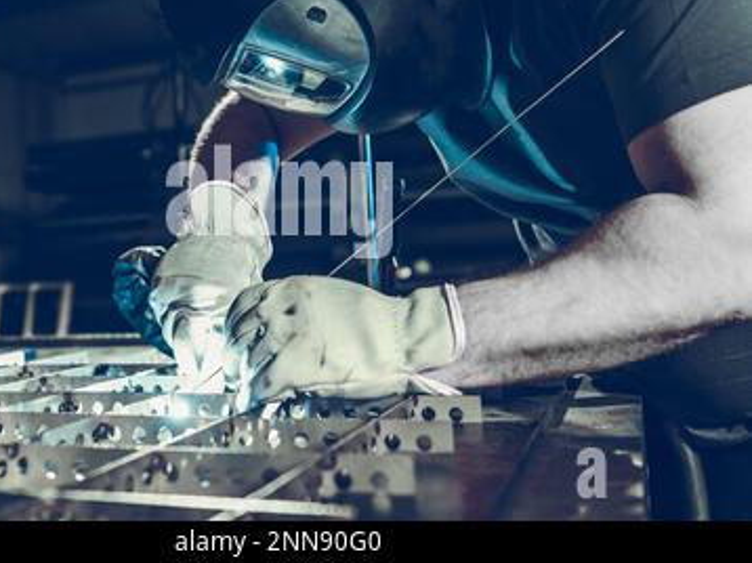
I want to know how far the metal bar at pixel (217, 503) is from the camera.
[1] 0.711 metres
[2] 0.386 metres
1
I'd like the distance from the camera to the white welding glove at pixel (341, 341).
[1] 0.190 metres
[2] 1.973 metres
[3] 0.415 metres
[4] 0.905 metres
4
